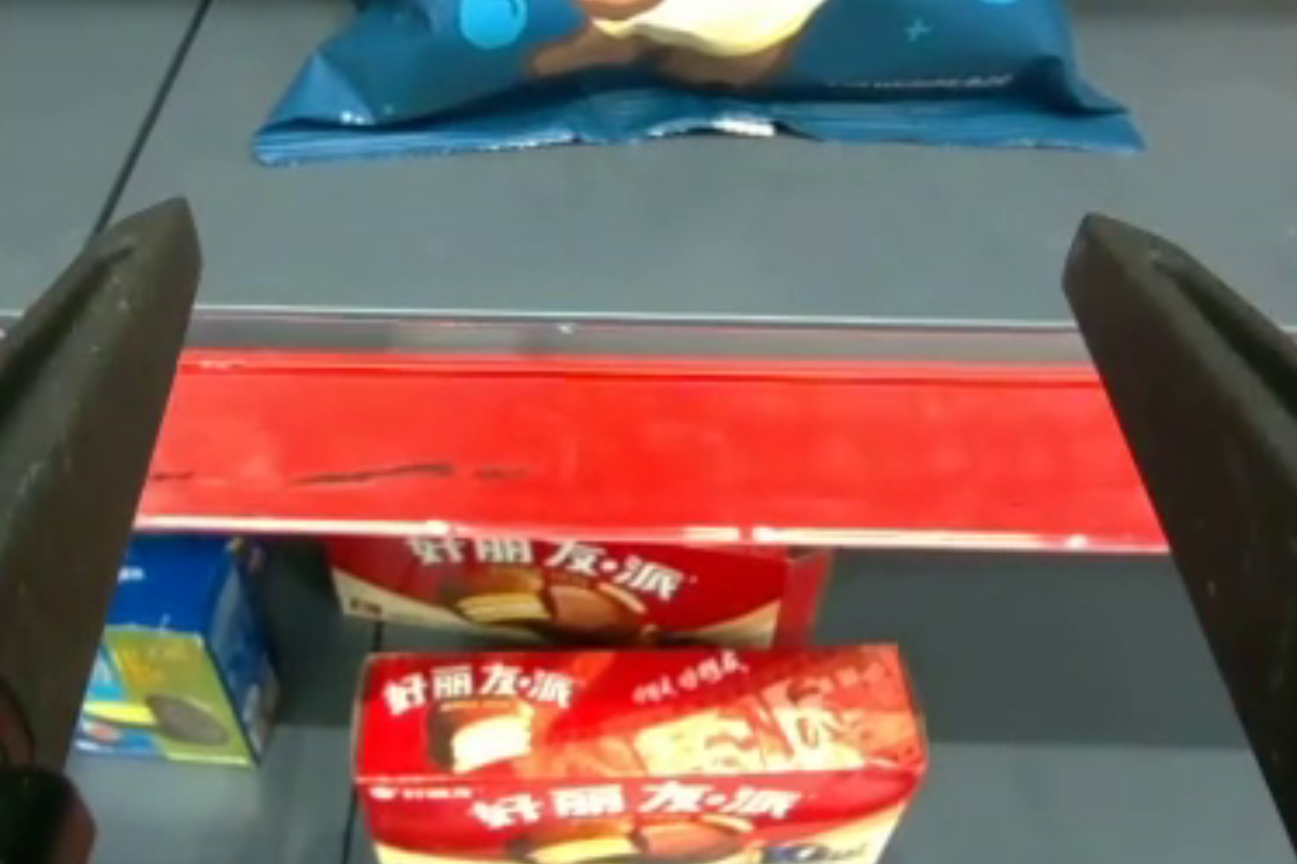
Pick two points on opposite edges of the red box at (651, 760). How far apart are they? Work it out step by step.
Physical span ~ 23.7 cm
Opposite edges: (358, 765), (923, 756)
Apparent span = sqrt((923 - 358)**2 + (765 - 756)**2) = 565 px
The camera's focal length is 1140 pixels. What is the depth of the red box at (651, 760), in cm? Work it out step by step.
Distance = focal length * physical span / apparent span = 1140 * 23.7 / 565 = 47.8 cm
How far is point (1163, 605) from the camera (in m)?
0.588
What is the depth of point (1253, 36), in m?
0.316
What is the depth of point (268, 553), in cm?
59.1
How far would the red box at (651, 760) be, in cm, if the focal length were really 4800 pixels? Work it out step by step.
Distance = focal length * physical span / apparent span = 4800 * 23.7 / 565 = 201.3 cm
